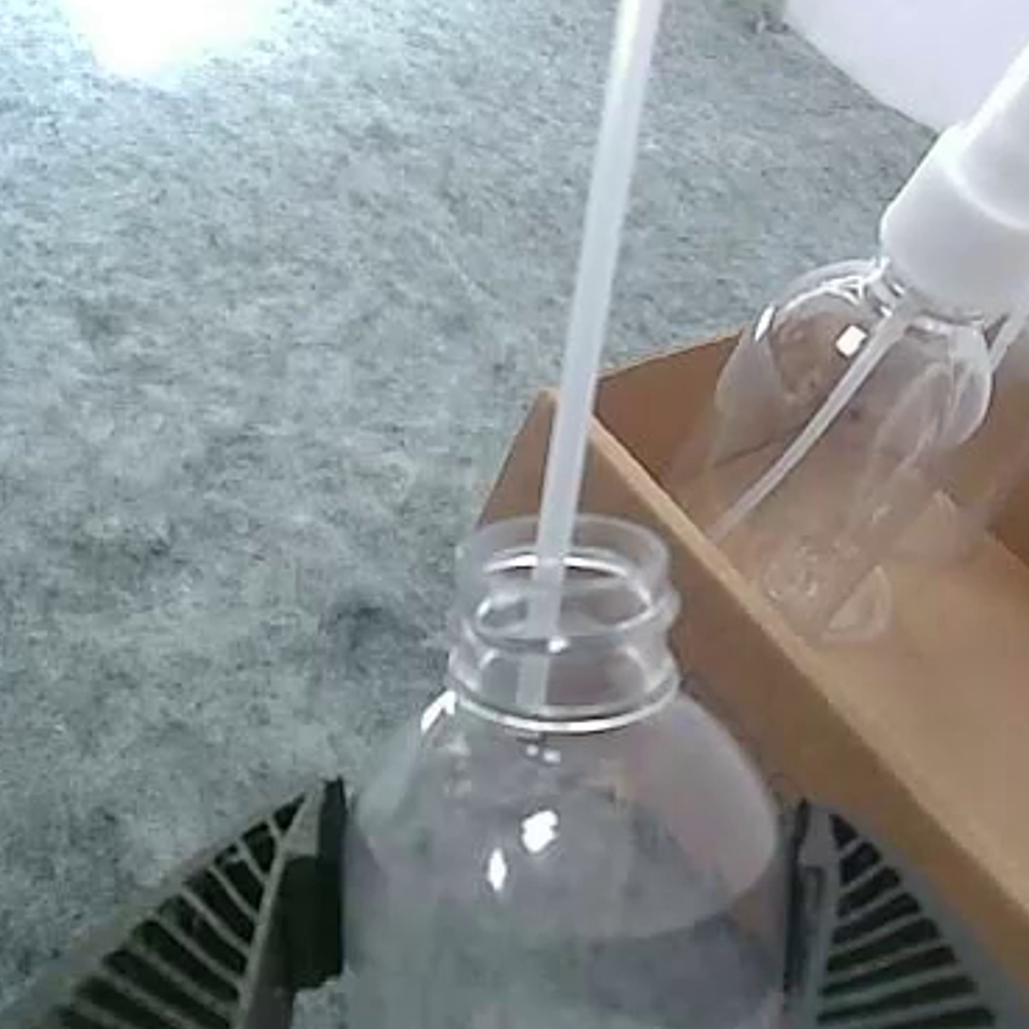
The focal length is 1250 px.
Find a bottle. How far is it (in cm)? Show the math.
Pixel: (567, 849)
Edge pixels: (347, 877), (784, 877)
Size in pixels = 784 - 347 = 437 px
Physical size ≈ 4.1 cm
Distance from the camera = focal length × physical size / size in pixels = 1250 × 4.1 / 437 = 11.7 cm
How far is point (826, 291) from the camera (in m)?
0.210
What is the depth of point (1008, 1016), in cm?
9.3
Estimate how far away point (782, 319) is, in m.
0.214
